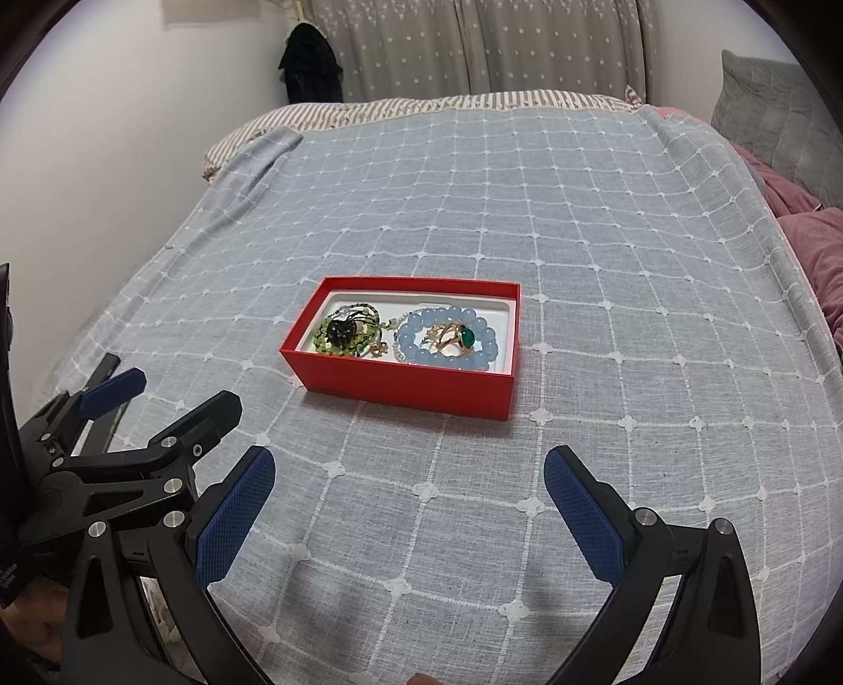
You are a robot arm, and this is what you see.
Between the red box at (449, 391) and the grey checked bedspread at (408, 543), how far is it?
roughly 0.107m
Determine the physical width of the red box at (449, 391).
roughly 0.111m
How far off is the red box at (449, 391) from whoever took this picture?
roughly 0.223m
